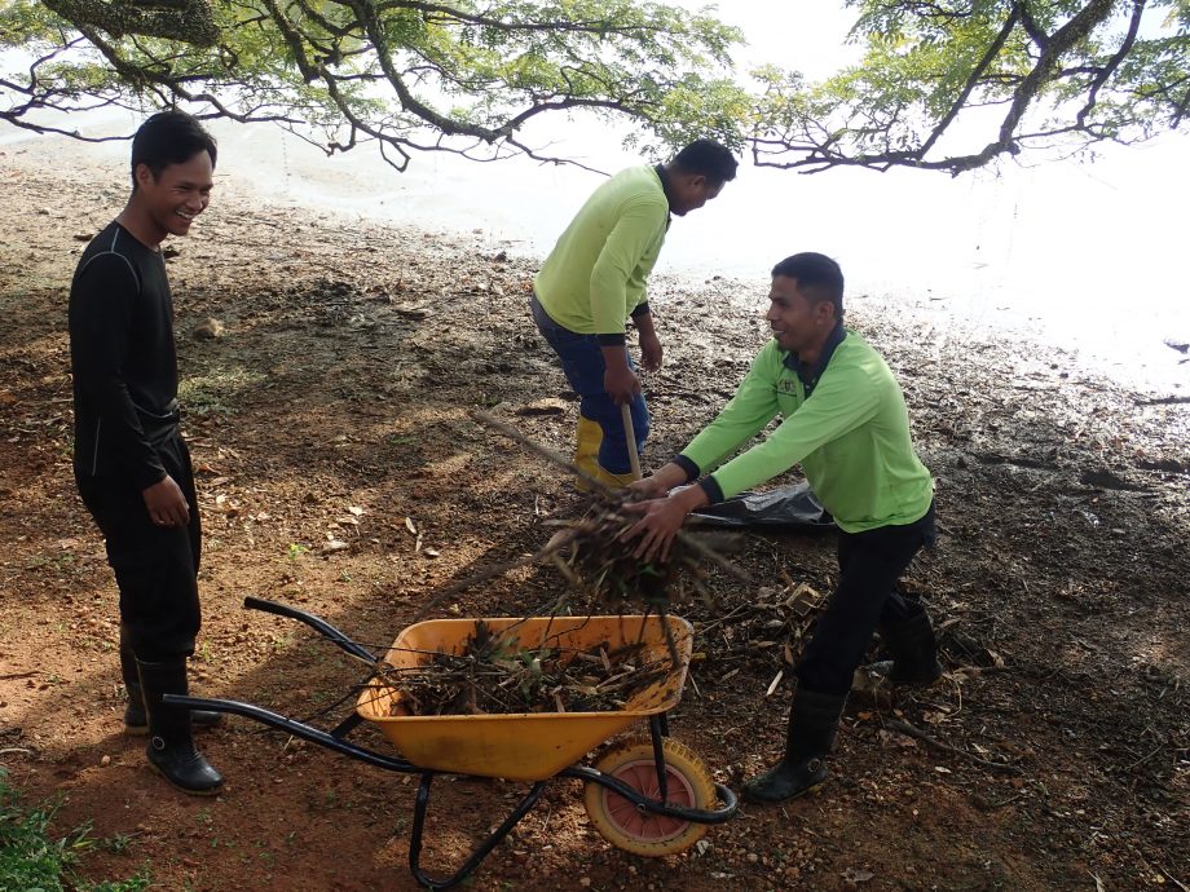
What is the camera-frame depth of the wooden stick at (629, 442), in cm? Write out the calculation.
Edges: (624, 403), (637, 480)
Physical size parallel to the image plane ≈ 38.2 cm
Size in pixels = sqrt((637 - 624)^2 + (480 - 403)^2) = 78 px
Focal length ≈ 930 px
Depth = focal length * physical size / size in pixels = 930 * 38.2 / 78 = 455.5 cm
